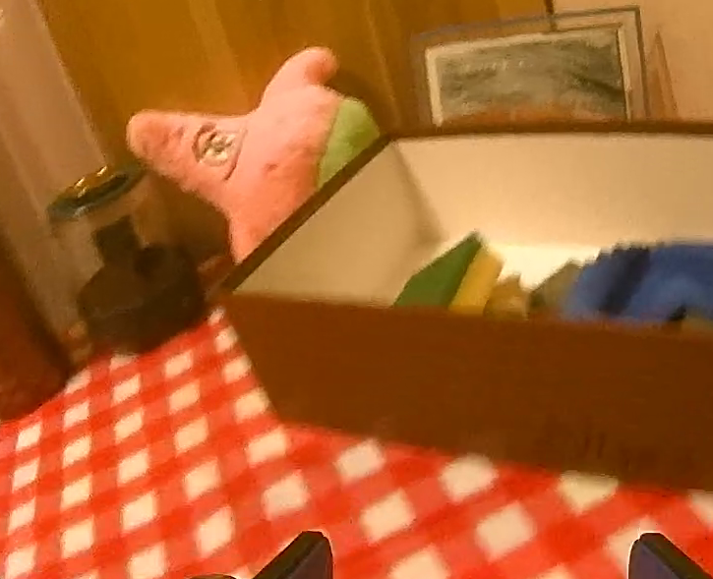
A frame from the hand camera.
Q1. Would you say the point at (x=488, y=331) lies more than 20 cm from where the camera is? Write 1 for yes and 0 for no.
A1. 1

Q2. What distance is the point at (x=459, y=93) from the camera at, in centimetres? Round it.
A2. 67 cm

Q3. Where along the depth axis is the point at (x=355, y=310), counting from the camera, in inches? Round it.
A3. 16 in

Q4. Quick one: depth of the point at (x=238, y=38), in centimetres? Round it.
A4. 71 cm

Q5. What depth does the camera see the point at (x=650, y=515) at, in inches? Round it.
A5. 14 in

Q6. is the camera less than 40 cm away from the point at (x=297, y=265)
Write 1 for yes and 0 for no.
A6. 0

